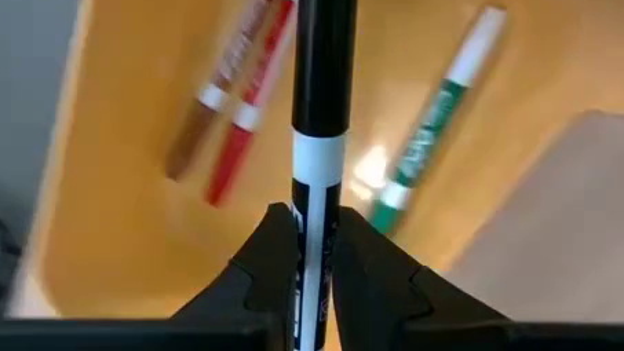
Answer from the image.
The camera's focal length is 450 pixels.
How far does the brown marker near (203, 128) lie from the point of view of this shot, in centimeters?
21
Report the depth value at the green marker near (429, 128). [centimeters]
19
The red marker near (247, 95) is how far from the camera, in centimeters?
20
